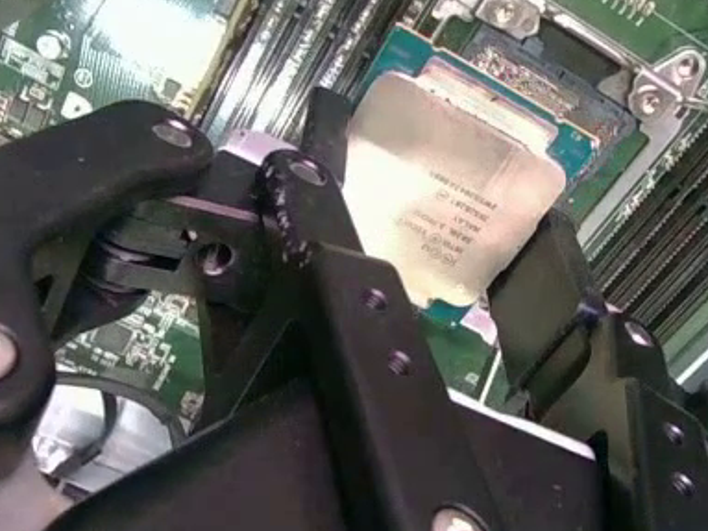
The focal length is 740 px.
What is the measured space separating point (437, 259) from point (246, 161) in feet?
0.164

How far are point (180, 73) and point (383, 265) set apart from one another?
128mm

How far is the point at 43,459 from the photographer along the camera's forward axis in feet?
0.986

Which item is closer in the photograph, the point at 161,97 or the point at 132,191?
the point at 132,191

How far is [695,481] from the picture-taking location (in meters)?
0.089

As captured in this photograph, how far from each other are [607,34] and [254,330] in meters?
0.136

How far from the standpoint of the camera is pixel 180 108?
20.6cm

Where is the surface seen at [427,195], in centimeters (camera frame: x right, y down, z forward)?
(1.5, -1.4, 14.6)

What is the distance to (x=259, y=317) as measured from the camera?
102 mm

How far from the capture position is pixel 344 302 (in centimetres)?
8.5

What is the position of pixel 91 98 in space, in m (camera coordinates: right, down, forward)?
(-0.074, -0.047, 0.208)

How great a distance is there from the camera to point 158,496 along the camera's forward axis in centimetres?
6.3

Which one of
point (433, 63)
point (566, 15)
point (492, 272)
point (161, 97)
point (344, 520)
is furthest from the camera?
point (161, 97)

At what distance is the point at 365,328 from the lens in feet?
0.272

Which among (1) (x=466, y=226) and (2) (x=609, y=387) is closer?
(2) (x=609, y=387)

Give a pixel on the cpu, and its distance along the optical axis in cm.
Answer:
(453, 202), 14.6 cm

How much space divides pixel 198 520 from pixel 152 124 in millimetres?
63

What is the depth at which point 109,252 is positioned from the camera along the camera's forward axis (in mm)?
103
